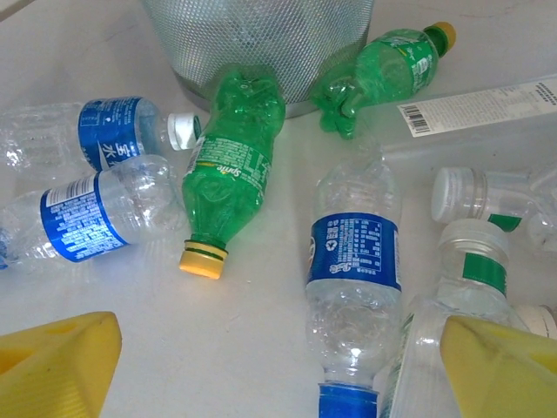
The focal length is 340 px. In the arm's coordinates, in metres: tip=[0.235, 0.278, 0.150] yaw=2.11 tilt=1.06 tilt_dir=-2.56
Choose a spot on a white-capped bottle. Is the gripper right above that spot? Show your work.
White-capped bottle: at (473, 261)
Spot straight below the gripper: (296, 390)
Offset right in the image ≈ 0.107 m
Offset up in the image ≈ 0.063 m
Image right, in the arm's axes = (cos(yaw), sin(yaw)) = (cos(2.11), sin(2.11)) = (-0.513, 0.858)
Image up, in the arm's axes = (-sin(yaw), cos(yaw)) = (-0.858, -0.513)
Move = offset right · image right + offset up · image up = 0.107 · (-0.513, 0.858) + 0.063 · (-0.858, -0.513) = (-0.109, 0.059) m
New position = tip + move = (0.235, 0.278) + (-0.109, 0.059) = (0.126, 0.337) m
Length of the move = √((-0.109)² + 0.059²) = 0.124 m
Lined up (within 0.02 m)? 0.124 ≥ 0.02, so no
